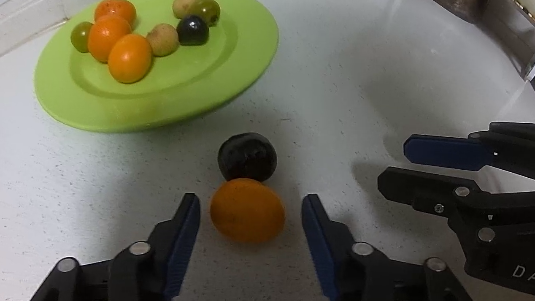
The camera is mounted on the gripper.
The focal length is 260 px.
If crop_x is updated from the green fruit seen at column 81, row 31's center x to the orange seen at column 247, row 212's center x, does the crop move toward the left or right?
Right.
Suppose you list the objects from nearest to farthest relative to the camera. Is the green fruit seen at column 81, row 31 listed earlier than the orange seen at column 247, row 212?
No.
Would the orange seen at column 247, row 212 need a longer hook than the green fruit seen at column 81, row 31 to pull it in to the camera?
No.
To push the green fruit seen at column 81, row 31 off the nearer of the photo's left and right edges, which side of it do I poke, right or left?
Right.
